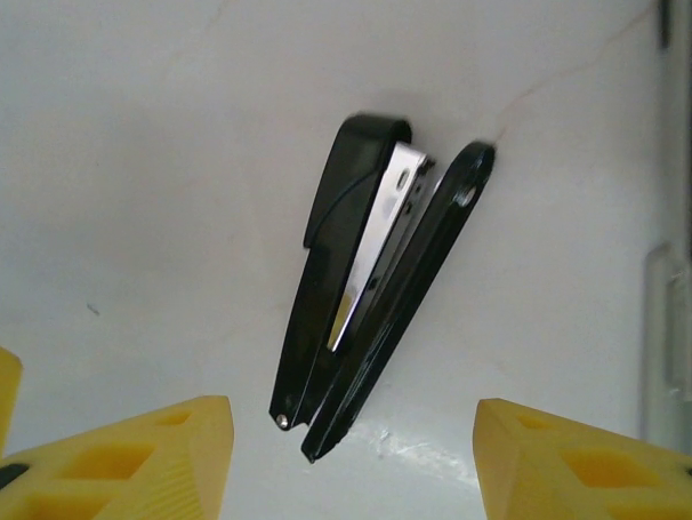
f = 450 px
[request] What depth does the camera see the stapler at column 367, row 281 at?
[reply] Approx. 0.189 m
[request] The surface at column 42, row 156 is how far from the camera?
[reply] Approx. 0.303 m
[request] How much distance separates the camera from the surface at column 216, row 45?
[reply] Approx. 0.239 m
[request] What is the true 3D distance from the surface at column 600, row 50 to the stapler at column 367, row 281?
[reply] Approx. 0.127 m
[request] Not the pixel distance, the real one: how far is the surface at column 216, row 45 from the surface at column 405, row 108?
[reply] Approx. 0.114 m
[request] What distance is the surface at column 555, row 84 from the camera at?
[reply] Approx. 0.176 m
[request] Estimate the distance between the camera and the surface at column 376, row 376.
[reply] Approx. 0.208 m
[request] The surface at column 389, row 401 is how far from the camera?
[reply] Approx. 0.213 m
